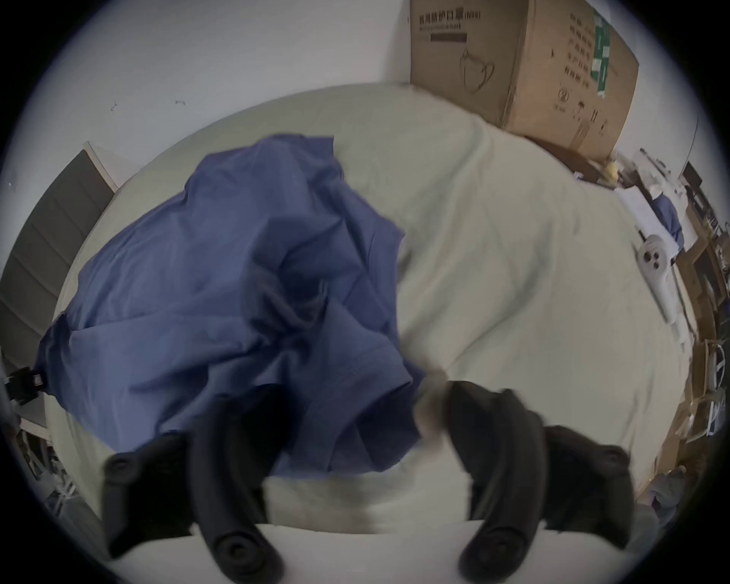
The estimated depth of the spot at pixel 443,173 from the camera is 20.8cm.
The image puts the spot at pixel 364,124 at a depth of 29.2cm.
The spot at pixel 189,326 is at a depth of 12.0cm.
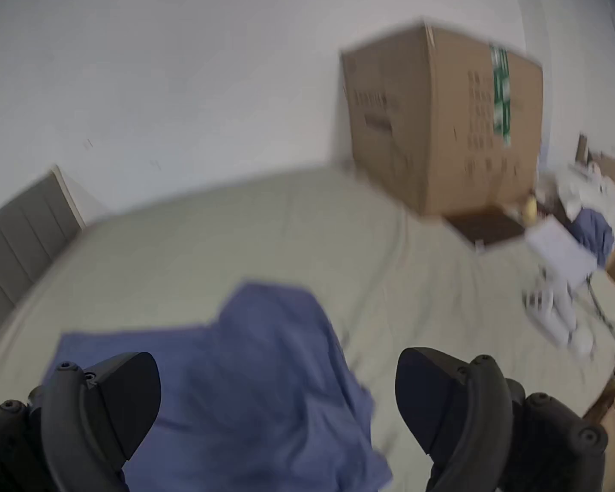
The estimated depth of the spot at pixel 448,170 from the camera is 55.5cm.
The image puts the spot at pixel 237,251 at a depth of 59.2cm.
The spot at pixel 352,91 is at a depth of 88.1cm.
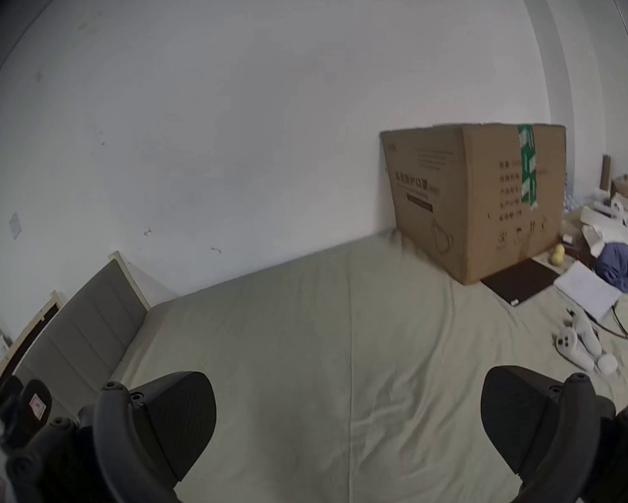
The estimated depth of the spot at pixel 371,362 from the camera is 53.1cm.
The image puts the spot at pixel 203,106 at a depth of 88.5cm.
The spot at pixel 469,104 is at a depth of 95.3cm.
